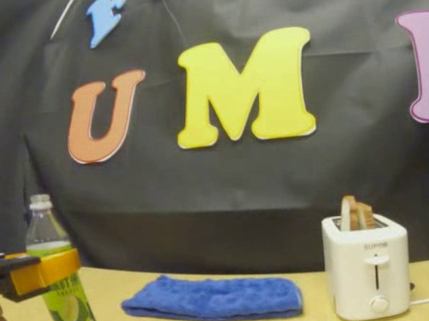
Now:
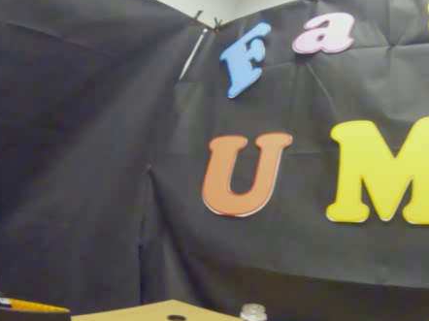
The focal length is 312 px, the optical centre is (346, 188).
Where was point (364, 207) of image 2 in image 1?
[213, 128]
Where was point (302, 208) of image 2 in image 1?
[156, 141]
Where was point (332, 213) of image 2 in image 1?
[183, 141]
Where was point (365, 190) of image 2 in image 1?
[212, 111]
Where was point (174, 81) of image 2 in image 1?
[43, 45]
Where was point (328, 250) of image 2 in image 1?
[184, 181]
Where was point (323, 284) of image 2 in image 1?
[182, 219]
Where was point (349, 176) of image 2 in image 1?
[196, 99]
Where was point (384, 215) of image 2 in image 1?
[233, 134]
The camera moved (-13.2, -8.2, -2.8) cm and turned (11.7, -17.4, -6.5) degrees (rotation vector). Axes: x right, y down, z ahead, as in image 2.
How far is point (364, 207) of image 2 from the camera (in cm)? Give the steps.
In image 1: (213, 128)
Lens distortion: too large to triangulate
Depth by eye ≈ 78.6 cm
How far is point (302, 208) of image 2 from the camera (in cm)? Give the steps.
In image 1: (156, 141)
Lens distortion: too large to triangulate
Depth by eye ≈ 82.8 cm
